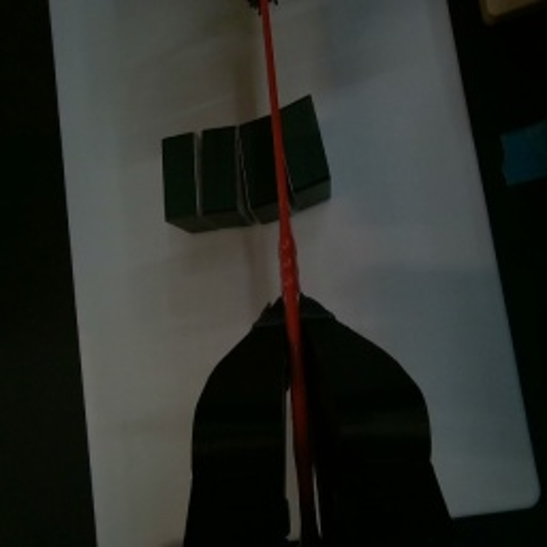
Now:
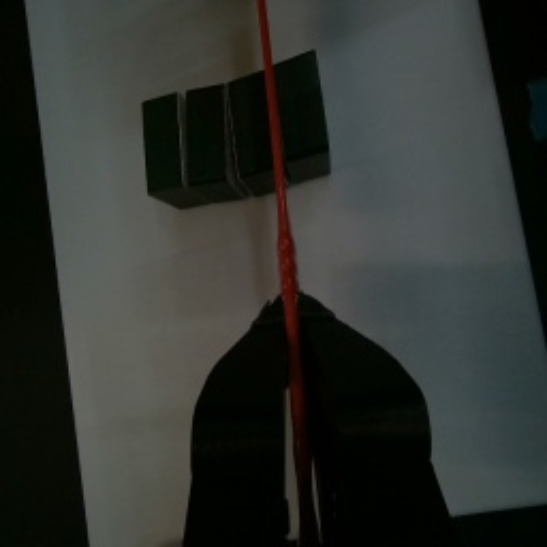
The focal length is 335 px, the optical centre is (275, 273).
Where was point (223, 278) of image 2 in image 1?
[230, 296]
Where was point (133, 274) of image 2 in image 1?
[147, 290]
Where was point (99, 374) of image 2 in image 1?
[112, 382]
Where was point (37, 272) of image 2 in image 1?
[58, 285]
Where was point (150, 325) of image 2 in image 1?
[161, 337]
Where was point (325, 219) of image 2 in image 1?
[323, 245]
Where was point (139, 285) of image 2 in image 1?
[153, 300]
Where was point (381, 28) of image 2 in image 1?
[374, 81]
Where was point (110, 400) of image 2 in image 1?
[121, 406]
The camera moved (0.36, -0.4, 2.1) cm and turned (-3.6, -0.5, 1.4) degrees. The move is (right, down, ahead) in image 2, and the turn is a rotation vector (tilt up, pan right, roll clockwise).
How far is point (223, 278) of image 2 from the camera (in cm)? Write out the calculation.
Same point in image 1: (230, 296)
Lens distortion: small, but non-square pixels can throw off triangulation
Depth ≈ 20.2 cm
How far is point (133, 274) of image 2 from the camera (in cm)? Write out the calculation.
Same point in image 1: (147, 290)
Lens distortion: small
Without the rotation = (147, 290) rotated by (3.6, 0.5, -1.4) degrees = (151, 272)
Parallax in x = 151 − 133 = 18 px
Pixels from centre = 151 − 275 = -124 px
Depth = (focal length × move right − pixels from centre × move ahead) / parallax = (335 × 0.36 − (-124) × 2.1) / 18 = (120.6 − (-260.4)) / 18 = 381 / 18 = 21.2 cm
